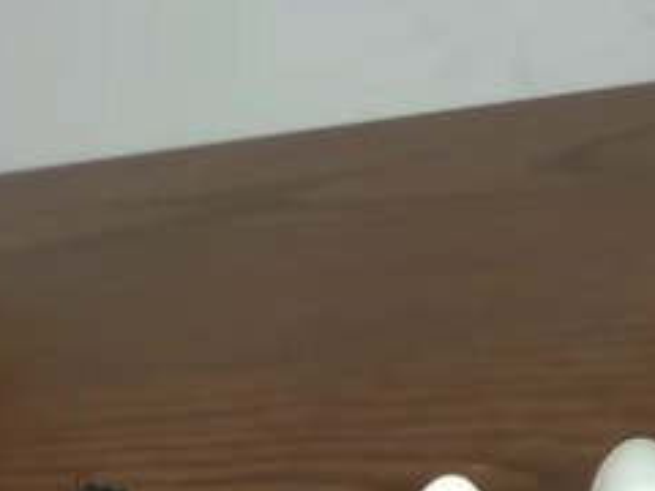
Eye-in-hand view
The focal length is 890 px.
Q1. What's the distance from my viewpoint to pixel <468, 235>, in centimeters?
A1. Approximately 47.3 centimeters.

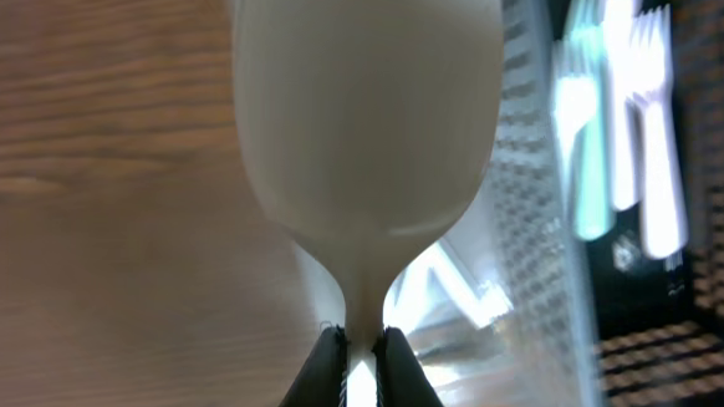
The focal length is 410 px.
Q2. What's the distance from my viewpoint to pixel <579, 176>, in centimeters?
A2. Approximately 26.8 centimeters.

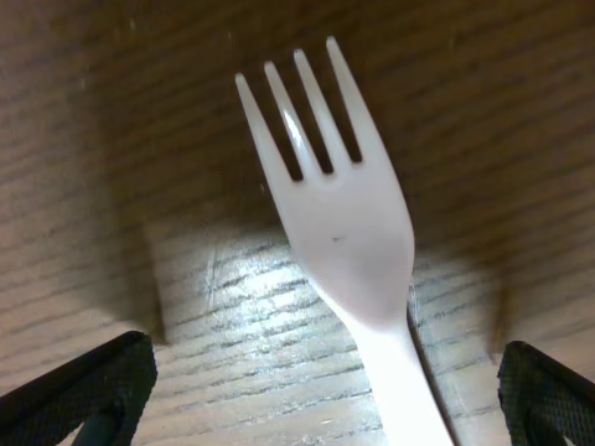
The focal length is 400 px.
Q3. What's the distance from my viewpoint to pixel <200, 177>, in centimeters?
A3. Approximately 8.7 centimeters.

